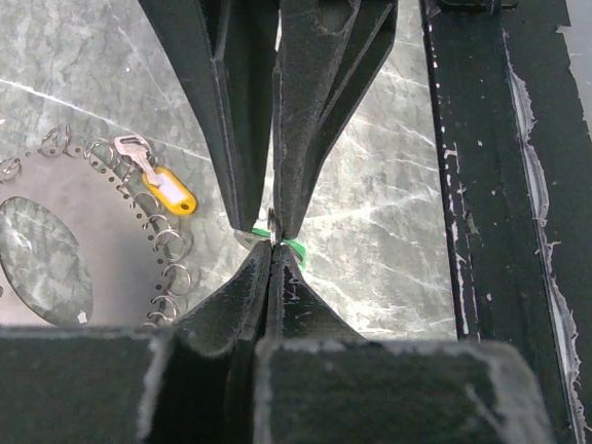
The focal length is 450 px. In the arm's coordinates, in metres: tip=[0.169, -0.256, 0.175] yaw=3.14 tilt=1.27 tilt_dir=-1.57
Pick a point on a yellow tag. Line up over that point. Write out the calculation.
Yellow tag: at (171, 192)
Spot straight below the gripper: (290, 315)
Gap right in the image ≈ -0.087 m
Gap up in the image ≈ 0.085 m
Image right, in the arm's axes = (cos(yaw), sin(yaw)) = (cos(3.14), sin(3.14)) = (-1.000, 0.002)
Image up, in the arm's axes = (-sin(yaw), cos(yaw)) = (-0.002, -1.000)
Move = gap right × image right + gap up × image up = -0.087 × (-1.000, 0.002) + 0.085 × (-0.002, -1.000) = (0.087, -0.085) m
New position = tip + move = (0.169, -0.256) + (0.087, -0.085) = (0.256, -0.341) m
Length of the move = √(0.087² + (-0.085)²) = 0.122 m
Lined up to begin with (within 0.02 m)? 0.122 ≥ 0.02, so no
